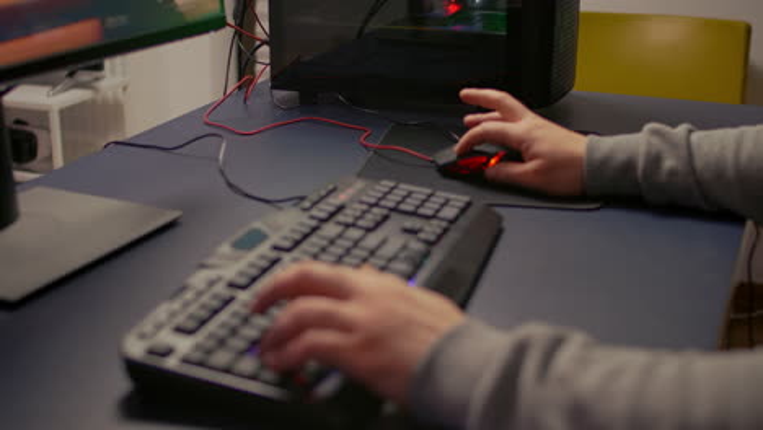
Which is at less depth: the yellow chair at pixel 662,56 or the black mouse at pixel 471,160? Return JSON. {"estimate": "black mouse"}
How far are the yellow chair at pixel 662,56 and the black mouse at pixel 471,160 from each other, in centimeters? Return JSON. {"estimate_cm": 104.9}
